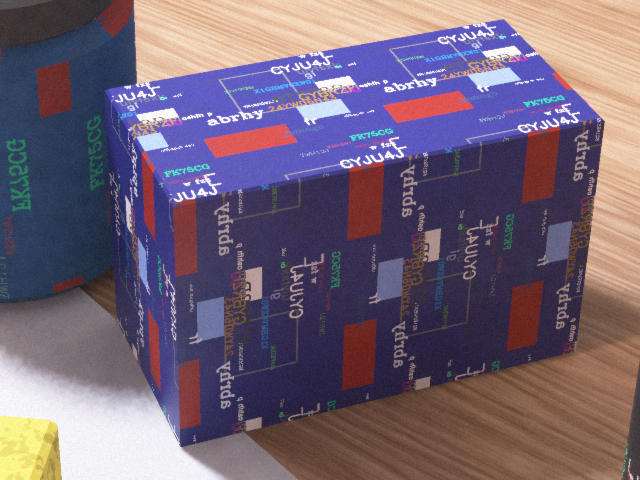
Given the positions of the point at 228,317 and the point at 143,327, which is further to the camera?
the point at 143,327

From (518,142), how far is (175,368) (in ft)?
0.361

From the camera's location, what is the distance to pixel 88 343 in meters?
0.549

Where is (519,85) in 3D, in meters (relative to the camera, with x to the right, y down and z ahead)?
(0.056, -0.043, 0.517)

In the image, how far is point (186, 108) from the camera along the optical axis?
503 millimetres

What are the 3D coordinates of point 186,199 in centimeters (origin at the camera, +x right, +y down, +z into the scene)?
(-3.4, -1.0, 46.7)

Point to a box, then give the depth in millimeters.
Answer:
(348, 224), 490 millimeters

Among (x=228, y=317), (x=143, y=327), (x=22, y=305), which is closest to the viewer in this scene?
(x=228, y=317)

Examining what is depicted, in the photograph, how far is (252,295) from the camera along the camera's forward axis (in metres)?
0.491

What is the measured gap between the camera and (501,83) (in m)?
0.518

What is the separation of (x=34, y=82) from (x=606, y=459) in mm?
190

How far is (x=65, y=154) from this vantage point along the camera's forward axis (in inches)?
21.07

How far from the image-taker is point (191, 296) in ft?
1.586

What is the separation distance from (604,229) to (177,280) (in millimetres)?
181

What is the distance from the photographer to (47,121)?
52.6 cm

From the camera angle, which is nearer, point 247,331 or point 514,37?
point 247,331

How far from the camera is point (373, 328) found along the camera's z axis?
1.686ft

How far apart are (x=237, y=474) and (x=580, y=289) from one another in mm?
114
